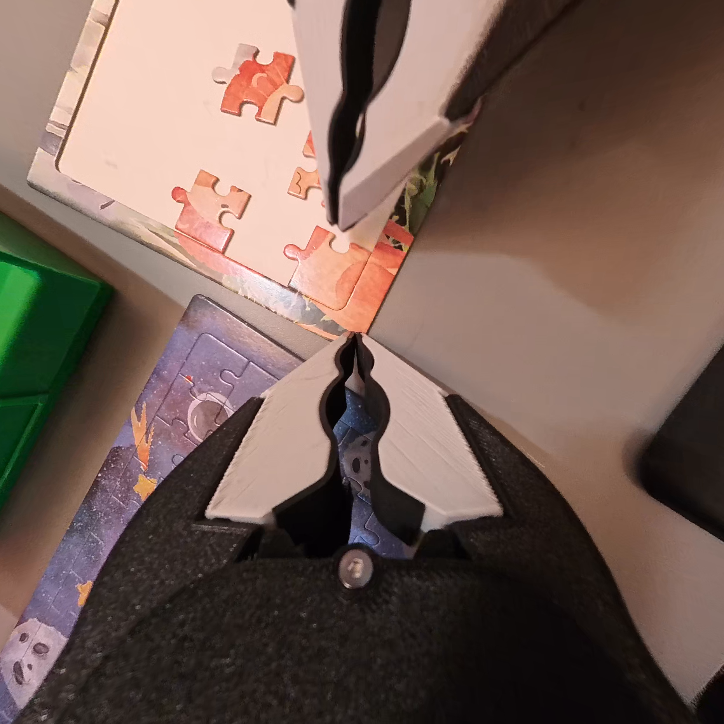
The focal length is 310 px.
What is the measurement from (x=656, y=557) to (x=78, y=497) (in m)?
0.303

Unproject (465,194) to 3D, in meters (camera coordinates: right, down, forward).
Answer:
(0.049, -0.079, 0.149)

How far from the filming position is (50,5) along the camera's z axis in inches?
6.99

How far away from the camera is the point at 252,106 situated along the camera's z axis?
0.535ft

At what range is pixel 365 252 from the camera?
0.156m

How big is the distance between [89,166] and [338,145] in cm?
16.1

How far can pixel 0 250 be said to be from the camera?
0.374 feet

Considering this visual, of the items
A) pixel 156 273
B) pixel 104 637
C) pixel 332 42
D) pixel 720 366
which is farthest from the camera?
pixel 156 273

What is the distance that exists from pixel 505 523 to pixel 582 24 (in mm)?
208

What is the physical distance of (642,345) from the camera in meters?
0.140

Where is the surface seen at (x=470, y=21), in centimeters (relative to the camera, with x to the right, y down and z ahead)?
(2.5, -7.9, 7.4)

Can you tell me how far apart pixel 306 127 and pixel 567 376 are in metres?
0.176

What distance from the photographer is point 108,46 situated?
17.3 centimetres

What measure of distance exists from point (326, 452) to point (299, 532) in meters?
0.018

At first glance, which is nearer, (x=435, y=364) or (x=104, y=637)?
(x=104, y=637)

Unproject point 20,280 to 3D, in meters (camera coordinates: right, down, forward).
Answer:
(-0.136, -0.032, 0.125)

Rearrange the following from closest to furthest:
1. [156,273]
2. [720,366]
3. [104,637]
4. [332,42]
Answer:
[104,637], [332,42], [720,366], [156,273]

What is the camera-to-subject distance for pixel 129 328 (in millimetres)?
176

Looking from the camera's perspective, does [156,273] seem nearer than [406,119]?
No

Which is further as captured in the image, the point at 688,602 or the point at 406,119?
the point at 688,602

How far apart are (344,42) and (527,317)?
0.122 metres

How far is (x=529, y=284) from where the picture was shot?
0.478ft

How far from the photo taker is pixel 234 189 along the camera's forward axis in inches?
6.47
